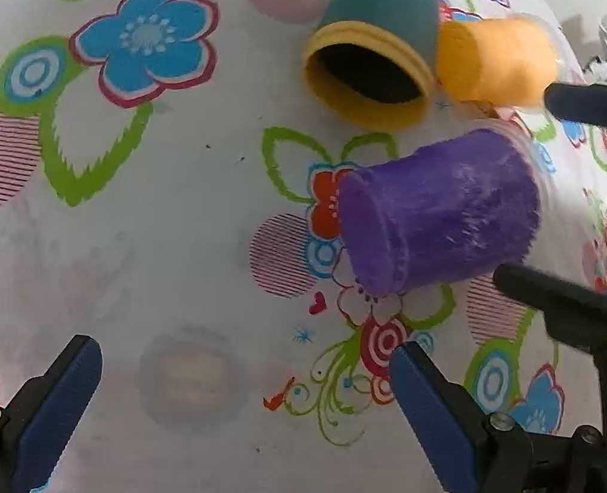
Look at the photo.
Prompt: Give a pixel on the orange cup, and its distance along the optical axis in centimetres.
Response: column 499, row 59, 18.1 cm

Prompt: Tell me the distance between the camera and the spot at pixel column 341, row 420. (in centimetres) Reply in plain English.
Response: 15.8 cm, roughly.

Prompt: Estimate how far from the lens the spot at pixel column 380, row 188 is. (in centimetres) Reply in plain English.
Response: 13.2 cm, roughly.

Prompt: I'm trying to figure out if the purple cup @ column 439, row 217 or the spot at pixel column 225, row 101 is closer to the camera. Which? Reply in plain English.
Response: That would be the purple cup @ column 439, row 217.

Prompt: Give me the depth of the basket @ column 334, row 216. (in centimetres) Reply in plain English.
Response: The camera can't see the basket from here.

